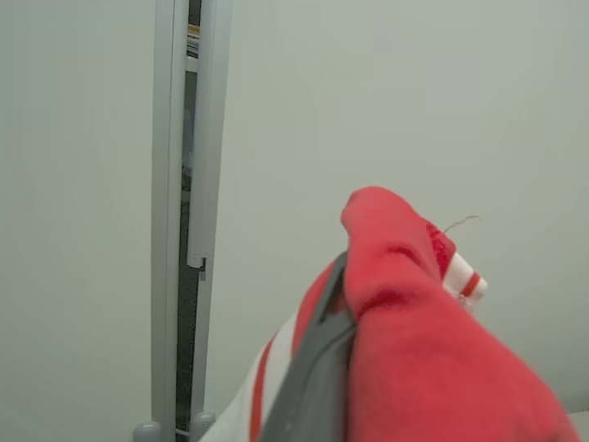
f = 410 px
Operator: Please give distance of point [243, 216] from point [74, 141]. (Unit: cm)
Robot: 20.1 centimeters
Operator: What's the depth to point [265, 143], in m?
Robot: 0.537 meters
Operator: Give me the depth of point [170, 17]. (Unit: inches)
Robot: 19.0 inches
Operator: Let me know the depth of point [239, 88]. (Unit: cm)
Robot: 51.1 centimeters
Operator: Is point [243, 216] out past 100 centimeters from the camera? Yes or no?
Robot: No
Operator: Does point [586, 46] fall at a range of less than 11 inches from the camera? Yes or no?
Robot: No
